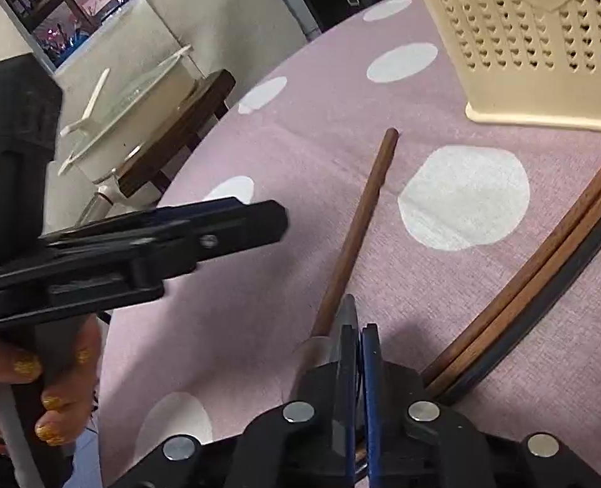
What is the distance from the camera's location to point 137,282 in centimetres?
11.6

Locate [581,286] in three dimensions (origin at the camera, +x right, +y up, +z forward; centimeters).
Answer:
(10.4, -1.7, 11.5)

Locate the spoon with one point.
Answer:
(347,313)

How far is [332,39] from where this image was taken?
0.445 meters

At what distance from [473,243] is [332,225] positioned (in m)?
0.083

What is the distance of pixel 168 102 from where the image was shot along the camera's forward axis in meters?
0.586

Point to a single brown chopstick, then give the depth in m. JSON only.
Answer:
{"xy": [357, 235], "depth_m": 0.195}

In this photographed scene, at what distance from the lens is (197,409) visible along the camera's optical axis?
7.30 inches

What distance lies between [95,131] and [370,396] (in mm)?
691

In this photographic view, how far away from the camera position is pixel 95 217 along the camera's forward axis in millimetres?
590

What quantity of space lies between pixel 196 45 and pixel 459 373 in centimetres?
99.9

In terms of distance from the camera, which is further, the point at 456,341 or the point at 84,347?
the point at 84,347

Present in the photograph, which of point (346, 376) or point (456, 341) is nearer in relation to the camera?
point (346, 376)

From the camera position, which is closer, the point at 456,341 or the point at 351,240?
the point at 456,341

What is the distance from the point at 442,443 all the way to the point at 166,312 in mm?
227

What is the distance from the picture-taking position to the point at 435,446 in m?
0.067

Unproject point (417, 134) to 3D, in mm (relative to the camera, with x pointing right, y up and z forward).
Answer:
(72, 69, 225)

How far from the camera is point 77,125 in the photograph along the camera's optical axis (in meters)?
0.565

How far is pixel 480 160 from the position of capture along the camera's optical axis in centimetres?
18.2
